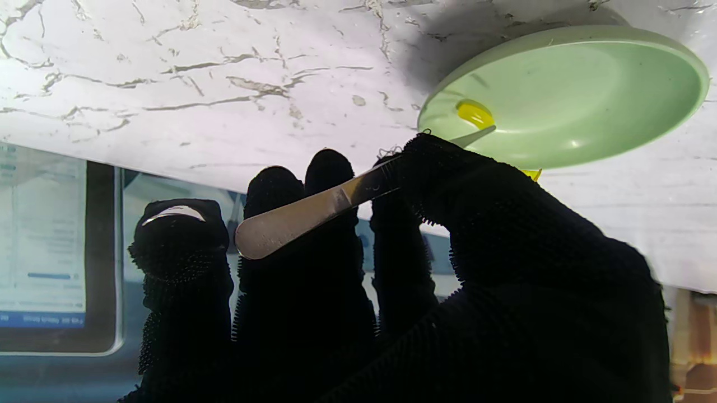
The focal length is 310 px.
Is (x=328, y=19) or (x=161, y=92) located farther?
(x=161, y=92)

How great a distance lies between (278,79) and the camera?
159 mm

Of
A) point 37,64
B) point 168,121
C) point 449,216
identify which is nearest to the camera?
point 449,216

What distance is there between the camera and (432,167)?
81 mm

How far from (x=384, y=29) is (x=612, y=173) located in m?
0.188

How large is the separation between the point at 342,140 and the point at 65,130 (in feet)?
0.811

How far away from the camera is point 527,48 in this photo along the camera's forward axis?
95 millimetres

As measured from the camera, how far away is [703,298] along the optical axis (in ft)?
3.655

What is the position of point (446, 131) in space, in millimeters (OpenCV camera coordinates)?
(51, -36, 159)

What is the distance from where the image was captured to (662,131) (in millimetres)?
123

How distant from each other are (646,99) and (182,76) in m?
0.217

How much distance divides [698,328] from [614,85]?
1.577 meters

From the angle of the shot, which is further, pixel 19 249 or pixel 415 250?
pixel 19 249

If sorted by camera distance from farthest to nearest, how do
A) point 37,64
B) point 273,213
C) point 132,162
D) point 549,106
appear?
1. point 132,162
2. point 37,64
3. point 549,106
4. point 273,213

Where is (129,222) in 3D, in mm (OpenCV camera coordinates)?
(-339, 33, 476)

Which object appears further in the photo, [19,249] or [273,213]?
[19,249]

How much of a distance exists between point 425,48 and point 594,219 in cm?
26.6

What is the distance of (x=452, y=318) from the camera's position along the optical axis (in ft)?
0.172

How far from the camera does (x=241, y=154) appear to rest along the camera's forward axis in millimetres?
265

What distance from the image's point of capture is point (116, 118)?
0.230 metres

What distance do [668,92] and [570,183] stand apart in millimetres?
125

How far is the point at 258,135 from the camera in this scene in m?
0.225

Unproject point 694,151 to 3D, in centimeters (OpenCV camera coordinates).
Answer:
(19.3, -2.8, 16.6)
